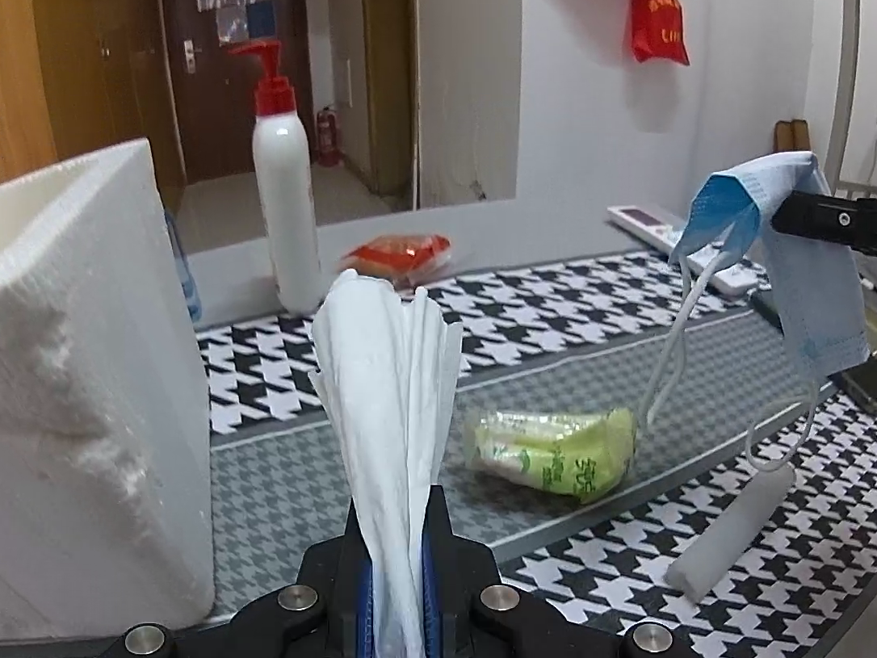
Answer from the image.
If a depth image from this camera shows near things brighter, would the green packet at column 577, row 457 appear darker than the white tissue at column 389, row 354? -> yes
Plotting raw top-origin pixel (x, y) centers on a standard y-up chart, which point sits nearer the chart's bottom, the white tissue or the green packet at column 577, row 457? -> the white tissue
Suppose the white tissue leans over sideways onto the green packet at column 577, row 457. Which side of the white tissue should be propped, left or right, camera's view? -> right
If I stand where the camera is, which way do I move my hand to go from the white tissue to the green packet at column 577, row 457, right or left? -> right
